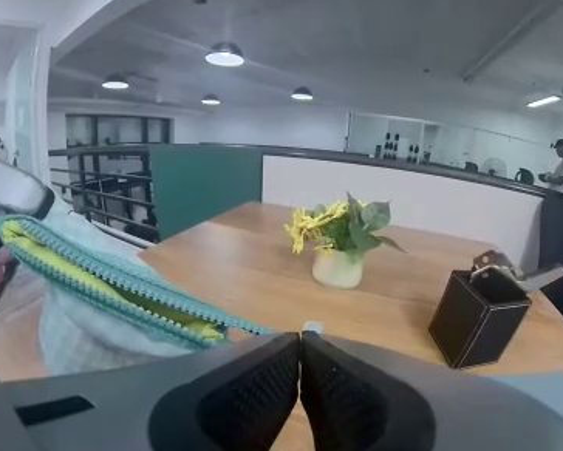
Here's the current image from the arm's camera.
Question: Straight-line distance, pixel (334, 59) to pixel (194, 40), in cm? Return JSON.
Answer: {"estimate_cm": 271.2}

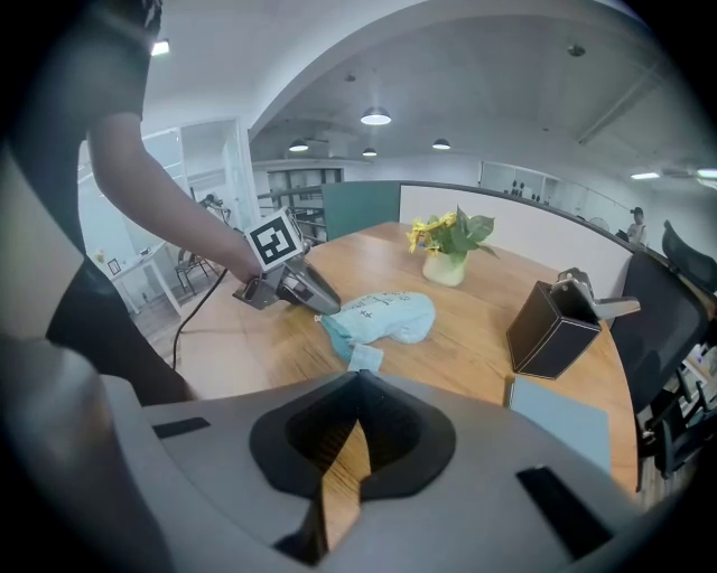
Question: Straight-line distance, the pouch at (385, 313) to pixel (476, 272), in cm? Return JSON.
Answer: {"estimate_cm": 36.6}

